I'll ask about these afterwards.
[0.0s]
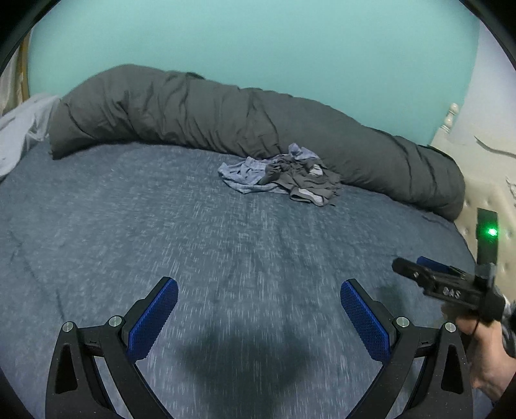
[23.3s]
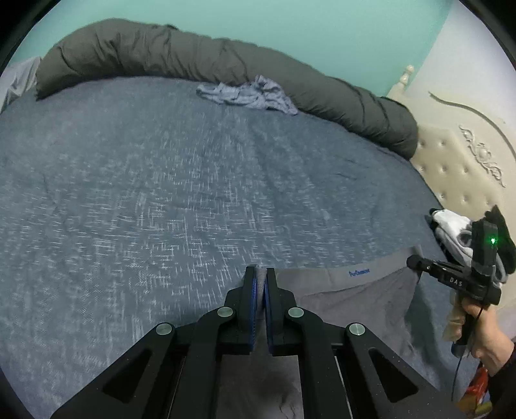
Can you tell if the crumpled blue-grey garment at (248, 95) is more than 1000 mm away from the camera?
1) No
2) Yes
1)

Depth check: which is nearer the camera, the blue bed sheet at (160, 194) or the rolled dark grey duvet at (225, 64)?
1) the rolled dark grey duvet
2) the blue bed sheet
2)

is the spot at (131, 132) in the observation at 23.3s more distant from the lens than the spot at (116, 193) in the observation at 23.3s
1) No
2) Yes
2)

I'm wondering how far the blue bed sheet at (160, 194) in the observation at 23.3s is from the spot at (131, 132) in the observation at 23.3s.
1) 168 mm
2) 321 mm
1)

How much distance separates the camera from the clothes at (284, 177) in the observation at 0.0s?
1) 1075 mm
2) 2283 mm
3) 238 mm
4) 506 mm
4)

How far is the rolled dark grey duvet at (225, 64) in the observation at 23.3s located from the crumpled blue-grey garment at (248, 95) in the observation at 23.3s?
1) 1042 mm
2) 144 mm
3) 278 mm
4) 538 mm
2)

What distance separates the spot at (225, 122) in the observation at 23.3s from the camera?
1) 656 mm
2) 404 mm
2)

